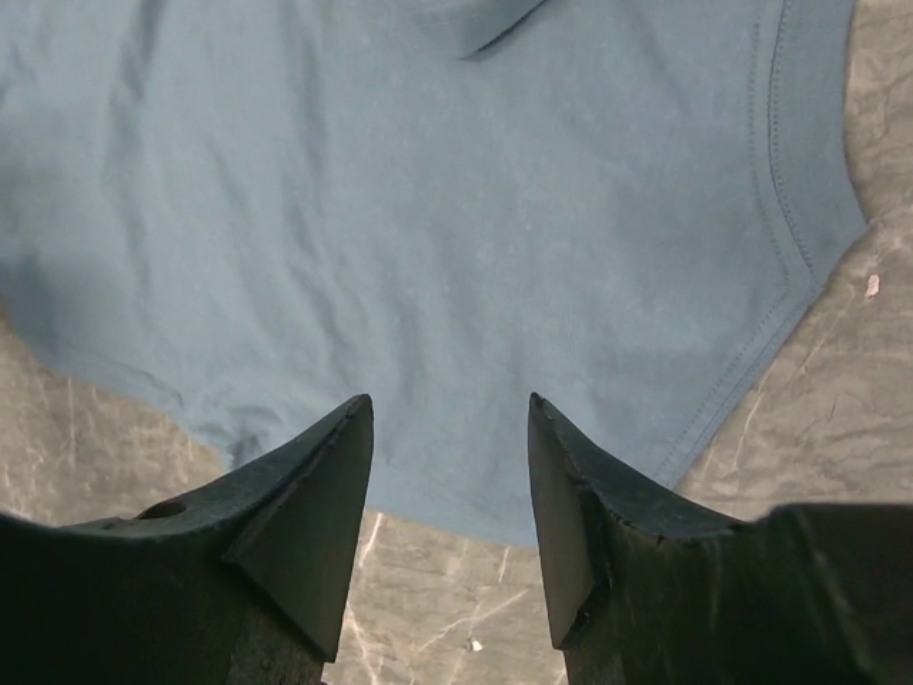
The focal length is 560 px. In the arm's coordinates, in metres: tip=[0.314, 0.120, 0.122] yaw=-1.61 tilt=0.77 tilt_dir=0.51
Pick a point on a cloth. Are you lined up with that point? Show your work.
Cloth: pixel (280, 207)
Spot straight below the gripper: (573, 327)
Error right in the picture ~ -0.163 m
Error up in the picture ~ 0.052 m
Picture right, in the arm's axes = (cos(yaw), sin(yaw)) = (cos(-1.61), sin(-1.61)) = (-0.039, -0.999)
Picture up, in the arm's axes = (-sin(yaw), cos(yaw)) = (0.999, -0.039)
Move = error right * picture right + error up * picture up = -0.163 * (-0.039, -0.999) + 0.052 * (0.999, -0.039) = (0.058, 0.161) m
New position = tip + move = (0.314, 0.120) + (0.058, 0.161) = (0.372, 0.281) m
Distance to move = sqrt(0.058**2 + 0.161**2) = 0.171 m
Lined up (within 0.02 m)? 0.171 >= 0.02, so no
